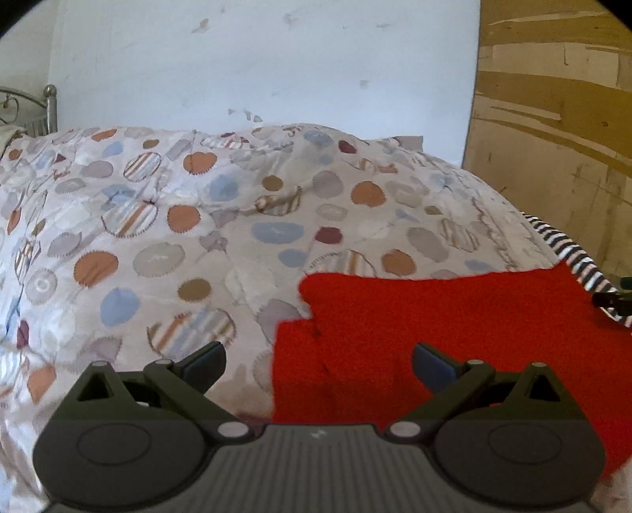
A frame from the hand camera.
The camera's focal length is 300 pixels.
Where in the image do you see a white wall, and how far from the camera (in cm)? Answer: 257,63, 104.9 cm
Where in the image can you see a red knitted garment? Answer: 454,327
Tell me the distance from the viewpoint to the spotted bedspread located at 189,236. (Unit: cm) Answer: roughly 36.2 cm
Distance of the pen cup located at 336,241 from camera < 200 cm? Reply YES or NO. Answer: not in frame
